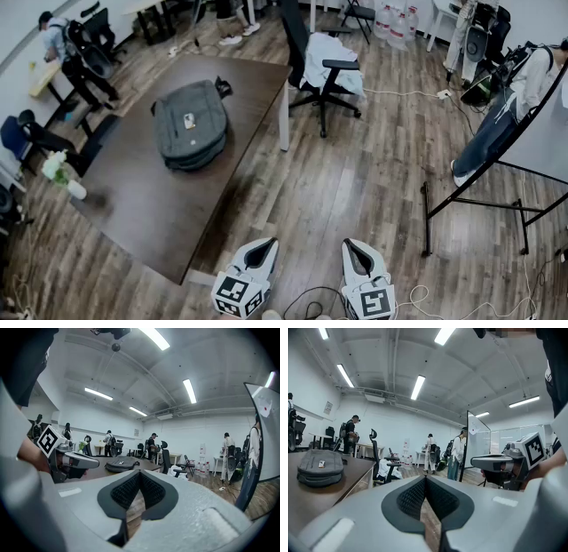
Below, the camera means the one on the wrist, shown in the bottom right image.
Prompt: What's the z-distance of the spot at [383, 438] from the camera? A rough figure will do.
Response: Relative to the camera, the spot at [383, 438] sits at a depth of 11 feet.

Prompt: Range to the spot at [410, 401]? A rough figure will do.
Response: The spot at [410, 401] sits 12 feet from the camera.

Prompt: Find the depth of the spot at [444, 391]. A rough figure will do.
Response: Measured from the camera, the spot at [444, 391] is 10 feet away.

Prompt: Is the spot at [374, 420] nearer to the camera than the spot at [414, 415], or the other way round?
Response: From the camera's viewpoint, the closer of the spot at [414, 415] and the spot at [374, 420] is the spot at [374, 420].

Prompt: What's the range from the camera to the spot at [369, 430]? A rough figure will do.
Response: Looking through the camera, the spot at [369, 430] is about 10 feet away.

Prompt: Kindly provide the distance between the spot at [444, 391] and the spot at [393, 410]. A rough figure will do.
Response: Between the spot at [444, 391] and the spot at [393, 410], the distance is 8 feet.

